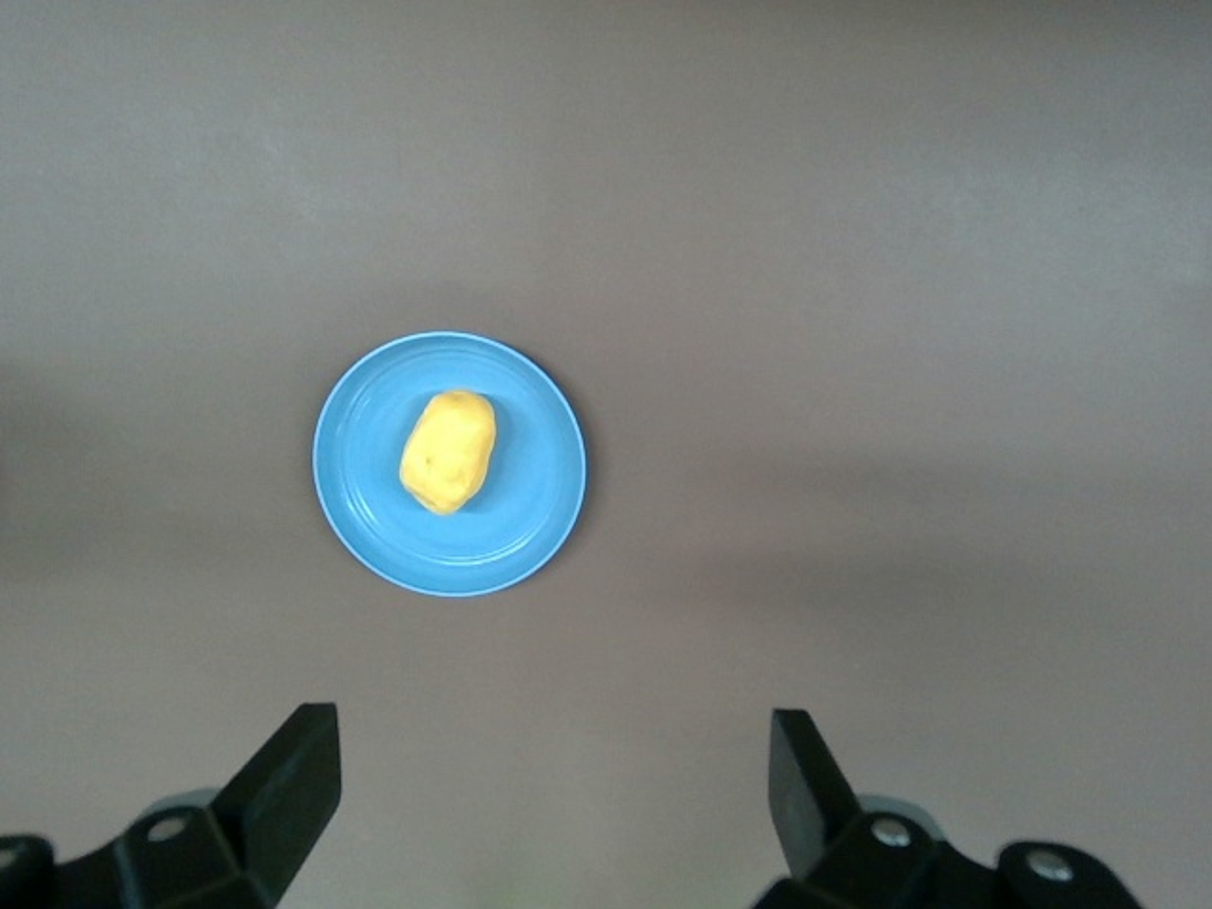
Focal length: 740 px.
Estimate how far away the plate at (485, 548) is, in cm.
53.9
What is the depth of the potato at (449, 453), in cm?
52.6
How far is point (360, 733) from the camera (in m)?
0.60
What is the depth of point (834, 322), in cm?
53.1
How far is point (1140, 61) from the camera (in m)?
0.50
